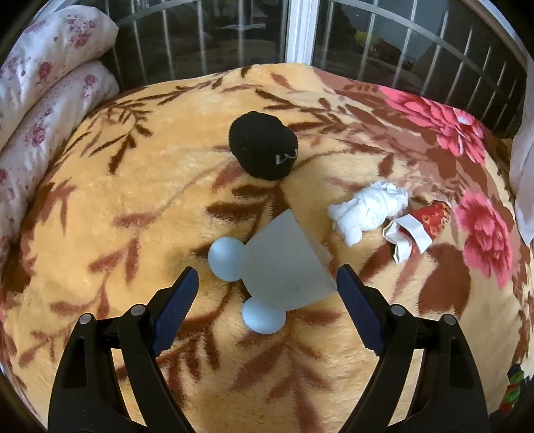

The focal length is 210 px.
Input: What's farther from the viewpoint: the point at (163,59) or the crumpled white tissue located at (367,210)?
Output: point at (163,59)
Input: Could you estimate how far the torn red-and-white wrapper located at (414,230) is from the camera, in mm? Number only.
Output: 133
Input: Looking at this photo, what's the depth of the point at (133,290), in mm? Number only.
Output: 128
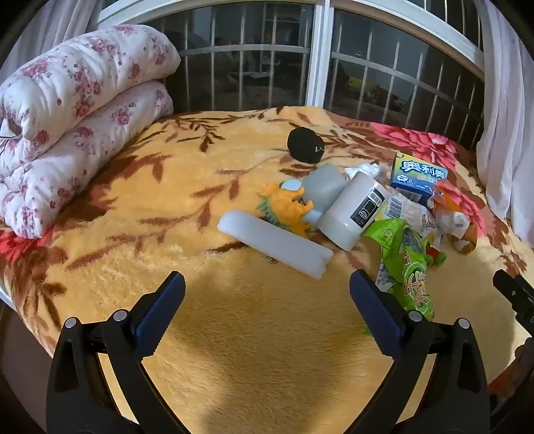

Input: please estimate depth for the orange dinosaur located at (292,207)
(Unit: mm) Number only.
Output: 211
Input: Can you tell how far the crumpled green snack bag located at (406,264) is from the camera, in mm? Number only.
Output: 123
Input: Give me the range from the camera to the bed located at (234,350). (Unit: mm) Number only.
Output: 117
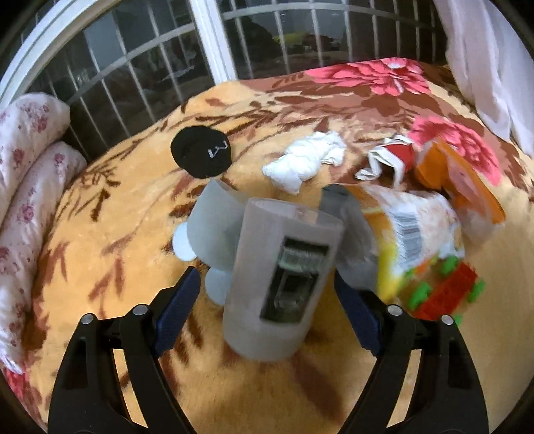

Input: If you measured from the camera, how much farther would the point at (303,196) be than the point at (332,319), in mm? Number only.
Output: 66
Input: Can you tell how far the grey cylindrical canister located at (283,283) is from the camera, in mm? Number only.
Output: 75
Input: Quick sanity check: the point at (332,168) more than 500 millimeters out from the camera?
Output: no
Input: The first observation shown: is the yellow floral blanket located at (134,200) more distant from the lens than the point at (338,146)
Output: no
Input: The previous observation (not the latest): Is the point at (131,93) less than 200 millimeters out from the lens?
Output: no
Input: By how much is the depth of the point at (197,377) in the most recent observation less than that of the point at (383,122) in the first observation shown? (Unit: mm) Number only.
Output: 183
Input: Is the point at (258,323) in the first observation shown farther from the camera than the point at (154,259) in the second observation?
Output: no
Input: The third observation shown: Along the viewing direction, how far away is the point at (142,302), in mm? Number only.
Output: 132
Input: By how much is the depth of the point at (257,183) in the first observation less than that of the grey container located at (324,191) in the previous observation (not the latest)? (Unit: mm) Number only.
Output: 47
